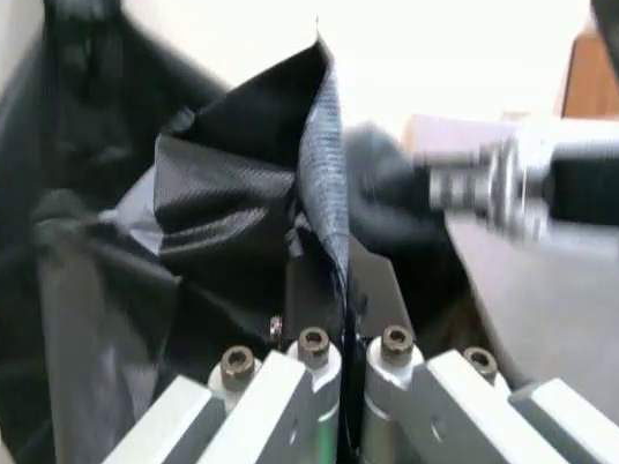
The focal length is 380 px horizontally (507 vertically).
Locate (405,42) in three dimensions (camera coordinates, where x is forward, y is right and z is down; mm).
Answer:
(655, 166, -244)

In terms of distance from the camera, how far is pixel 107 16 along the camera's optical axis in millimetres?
299

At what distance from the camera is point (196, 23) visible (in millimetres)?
389

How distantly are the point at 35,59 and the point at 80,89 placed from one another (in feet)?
0.11

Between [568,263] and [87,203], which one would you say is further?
[568,263]

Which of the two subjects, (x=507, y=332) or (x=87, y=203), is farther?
(x=507, y=332)

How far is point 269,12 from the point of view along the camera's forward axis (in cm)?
45.0

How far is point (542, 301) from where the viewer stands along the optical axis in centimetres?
61.5

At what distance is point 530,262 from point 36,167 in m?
0.66

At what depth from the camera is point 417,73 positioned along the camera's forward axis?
69.8 centimetres

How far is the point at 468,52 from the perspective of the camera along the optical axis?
0.82 m

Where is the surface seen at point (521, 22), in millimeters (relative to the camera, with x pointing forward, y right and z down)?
(984, 543, -403)

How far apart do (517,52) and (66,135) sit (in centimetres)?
106.8

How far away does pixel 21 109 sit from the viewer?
0.26m

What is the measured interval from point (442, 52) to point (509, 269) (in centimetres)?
33.9

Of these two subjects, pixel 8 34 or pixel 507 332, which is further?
pixel 507 332

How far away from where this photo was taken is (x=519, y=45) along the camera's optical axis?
100.1 cm
